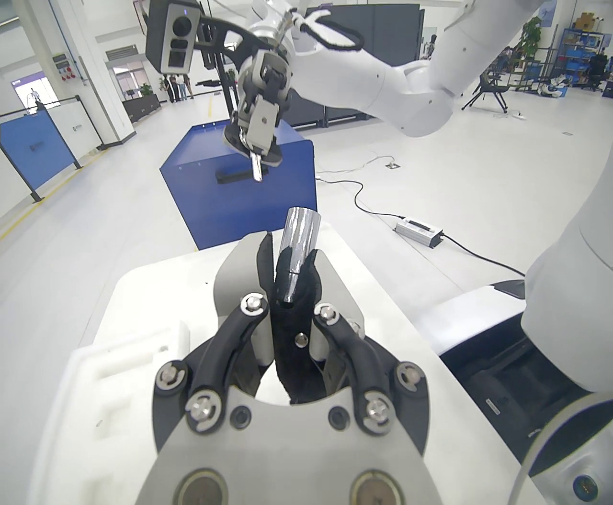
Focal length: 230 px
Quick one: depth of the point at x=445, y=287?
[A] 3.54 m
[B] 6.12 m
[C] 1.18 m
[D] 2.05 m
-> C
Give me the direct distance from the lock @ x=297, y=240 to the point at x=119, y=163.
[A] 5.08 m
[B] 8.15 m
[C] 3.17 m
-> A
Along the viewing direction, how far away is the lock @ x=297, y=240?
[A] 0.07 m
[B] 0.12 m
[C] 0.22 m
-> B
Pick the farther one: the point at x=283, y=281 or the point at x=146, y=97.
[A] the point at x=146, y=97
[B] the point at x=283, y=281
-> A
Which of the point at x=460, y=129 and the point at x=119, y=81 is the camera farther from?
[A] the point at x=460, y=129
[B] the point at x=119, y=81
-> B
How far apart, point to point, are the point at x=119, y=81 and the point at x=167, y=196?
[A] 5.53 m
[B] 3.03 m
-> A
